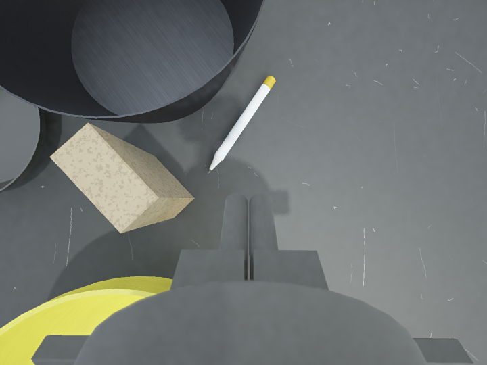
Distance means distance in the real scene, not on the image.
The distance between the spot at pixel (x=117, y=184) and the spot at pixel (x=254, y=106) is 131 millimeters.
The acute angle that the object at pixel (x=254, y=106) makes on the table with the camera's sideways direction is 57°.
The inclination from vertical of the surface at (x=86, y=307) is 32°.
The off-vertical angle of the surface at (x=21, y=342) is 14°.
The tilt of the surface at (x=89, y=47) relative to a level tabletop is 0°.
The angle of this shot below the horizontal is 86°.
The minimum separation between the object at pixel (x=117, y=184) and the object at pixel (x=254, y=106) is 22 millimeters.
